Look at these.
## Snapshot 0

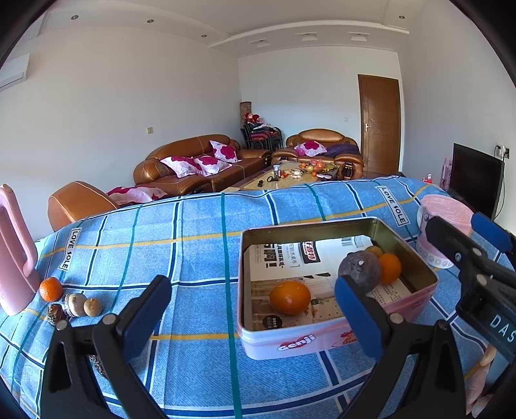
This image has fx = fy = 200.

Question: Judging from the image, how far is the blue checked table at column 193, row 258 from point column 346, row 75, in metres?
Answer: Approximately 4.45 metres.

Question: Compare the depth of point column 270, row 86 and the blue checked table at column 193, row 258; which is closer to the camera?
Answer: The blue checked table at column 193, row 258 is nearer the lens.

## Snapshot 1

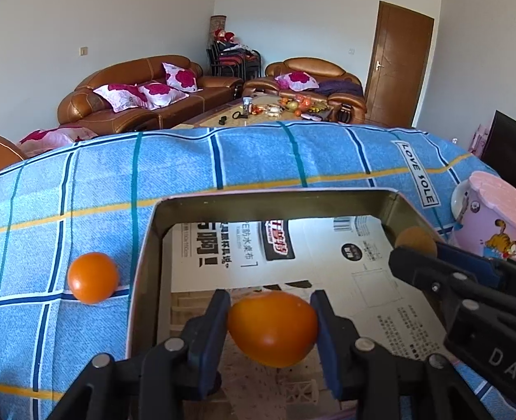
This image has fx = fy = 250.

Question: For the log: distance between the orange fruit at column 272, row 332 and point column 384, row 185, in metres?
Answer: It's about 0.22 metres.

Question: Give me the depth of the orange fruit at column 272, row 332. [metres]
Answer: About 0.09 metres.

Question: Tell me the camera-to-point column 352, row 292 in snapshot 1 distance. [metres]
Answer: It's roughly 0.17 metres from the lens.

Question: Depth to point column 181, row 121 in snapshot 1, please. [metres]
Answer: 2.12 metres or so.

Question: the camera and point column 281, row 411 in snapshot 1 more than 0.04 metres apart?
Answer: Yes

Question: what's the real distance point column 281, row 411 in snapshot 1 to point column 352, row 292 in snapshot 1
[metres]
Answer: That's roughly 0.10 metres.

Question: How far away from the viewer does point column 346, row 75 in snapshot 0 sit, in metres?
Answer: Point column 346, row 75 in snapshot 0 sits about 2.87 metres away.

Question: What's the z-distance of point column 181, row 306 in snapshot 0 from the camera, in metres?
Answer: 0.20 metres.

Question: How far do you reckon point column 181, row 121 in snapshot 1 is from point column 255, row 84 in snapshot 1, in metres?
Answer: It's about 1.36 metres.

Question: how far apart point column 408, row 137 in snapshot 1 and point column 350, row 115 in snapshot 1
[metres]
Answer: 2.83 metres or so.

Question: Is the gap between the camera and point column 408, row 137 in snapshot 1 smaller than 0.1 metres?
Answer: No

